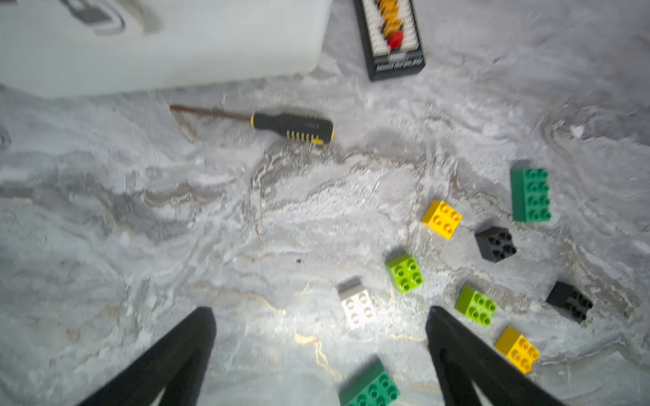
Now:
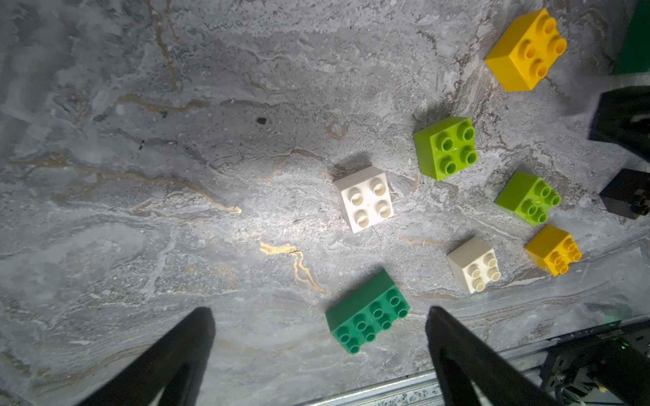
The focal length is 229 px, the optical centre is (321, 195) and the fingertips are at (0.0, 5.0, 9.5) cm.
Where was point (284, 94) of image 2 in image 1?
[310, 247]
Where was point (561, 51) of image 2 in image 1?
[458, 219]
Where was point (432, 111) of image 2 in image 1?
[394, 250]
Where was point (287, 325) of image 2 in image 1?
[311, 402]
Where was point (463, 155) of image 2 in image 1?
[414, 278]
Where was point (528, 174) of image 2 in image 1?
[472, 287]
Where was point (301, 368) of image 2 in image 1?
out of view
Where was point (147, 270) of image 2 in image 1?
[230, 350]
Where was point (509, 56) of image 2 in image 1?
[429, 222]
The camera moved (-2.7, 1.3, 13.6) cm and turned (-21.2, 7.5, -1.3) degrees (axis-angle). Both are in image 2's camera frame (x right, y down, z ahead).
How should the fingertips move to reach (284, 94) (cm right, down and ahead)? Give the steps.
In image 1: (310, 247)
Lens distortion: small, but non-square pixels can throw off triangulation
Estimated depth ≈ 14.1 cm
Right of the camera ≈ -2.2 cm
Down from the camera ≈ -5.8 cm
From the fingertips = (right, down, depth) - fingertips = (-2.2, -5.8, 14.1) - (0.0, 5.0, 9.5) = (-2.2, -10.8, 4.6) cm
Between the fingers? no
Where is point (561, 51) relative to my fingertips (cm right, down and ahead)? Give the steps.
In image 1: (458, 219)
Lens distortion: small
With the camera's turn undone = (458, 219) rotated by (21.2, -7.5, 1.3) degrees = (423, 137)
Shift in x = 423 - 561 = -138 px
Pixels from centre = 423 - 321 = 102 px
Depth = (focal length * move right - pixels from centre * move ahead) / shift = (229 * (-2.7) - 102 * 13.6) / (-138) = (-618.3 - 1387.2) / (-138) = -2005.5 / (-138) = 14.5 cm
Right of the camera ≈ 15.3 cm
Down from the camera ≈ -8.5 cm
From the fingertips = (right, down, depth) - fingertips = (15.3, -8.5, 14.5) - (0.0, 5.0, 9.5) = (15.3, -13.5, 5.0) cm
Between the fingers? no
